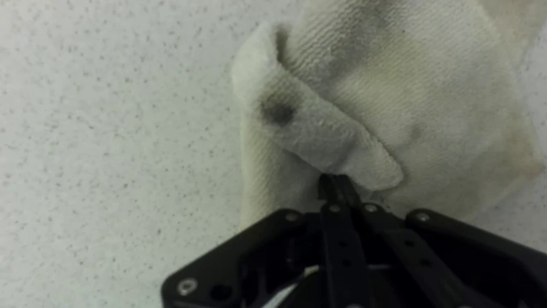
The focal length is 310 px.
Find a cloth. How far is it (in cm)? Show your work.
Position in the image: (377, 89)
Endpoints: (241, 115), (522, 104)
Apparent size = sqrt((522 - 241)**2 + (115 - 104)**2) = 281 px
Real size ~ 14.5 cm
Depth = focal length * real size / apparent size = 310 * 14.5 / 281 = 16.0 cm
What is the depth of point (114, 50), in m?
0.15
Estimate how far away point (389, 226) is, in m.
0.11
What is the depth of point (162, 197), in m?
0.18
